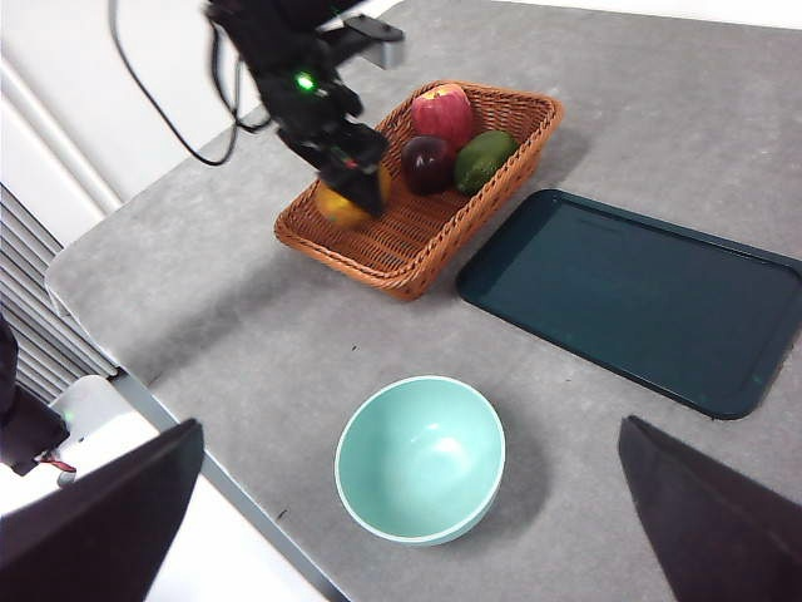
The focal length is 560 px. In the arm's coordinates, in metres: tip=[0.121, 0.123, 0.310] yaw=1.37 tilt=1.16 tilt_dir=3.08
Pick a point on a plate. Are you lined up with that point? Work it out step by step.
Plate: at (639, 296)
Spot straight below the gripper: below the image
Offset right in the image ≈ 0.118 m
Offset up in the image ≈ 0.274 m
Image right, in the arm's axes = (cos(yaw), sin(yaw)) = (cos(1.37), sin(1.37)) = (0.199, 0.980)
Image up, in the arm's axes = (-sin(yaw), cos(yaw)) = (-0.980, 0.199)
Move = offset right * image right + offset up * image up = 0.118 * (0.199, 0.980) + 0.274 * (-0.980, 0.199) = (-0.245, 0.170) m
Target = tip + move = (0.121, 0.123) + (-0.245, 0.170) = (-0.124, 0.293) m
Length of the move = sqrt((-0.245)^2 + 0.170^2) = 0.298 m
Lined up (within 0.02 m)? 0.298 >= 0.02, so no
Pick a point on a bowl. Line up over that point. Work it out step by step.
Bowl: at (422, 457)
Spot straight below the gripper: below the image
Offset right in the image ≈ -0.073 m
Offset up in the image ≈ 0.150 m
Image right, in the arm's axes = (cos(yaw), sin(yaw)) = (cos(1.37), sin(1.37)) = (0.199, 0.980)
Image up, in the arm's axes = (-sin(yaw), cos(yaw)) = (-0.980, 0.199)
Move = offset right * image right + offset up * image up = -0.073 * (0.199, 0.980) + 0.150 * (-0.980, 0.199) = (-0.162, -0.042) m
Target = tip + move = (0.121, 0.123) + (-0.162, -0.042) = (-0.041, 0.081) m
Length of the move = sqrt((-0.162)^2 + (-0.042)^2) = 0.167 m
Already lined up (within 0.02 m)? 0.167 >= 0.02, so no
